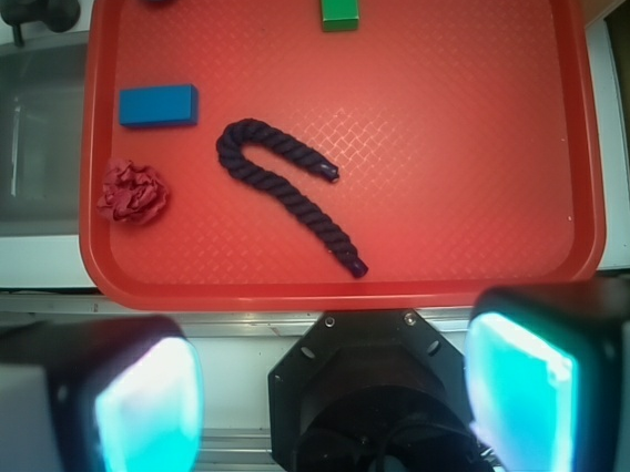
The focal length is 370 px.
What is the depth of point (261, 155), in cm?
28.3
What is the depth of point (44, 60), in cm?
29.7
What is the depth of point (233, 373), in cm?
28.0
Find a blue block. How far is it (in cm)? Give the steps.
Pixel: (159, 105)
Endpoints: (119, 108), (198, 104)
Apparent size = √((198 - 119)² + (108 - 104)²) = 79 px
Real size ≈ 6.2 cm
Depth = focal length × real size / apparent size = 370 × 6.2 / 79 = 29.0 cm
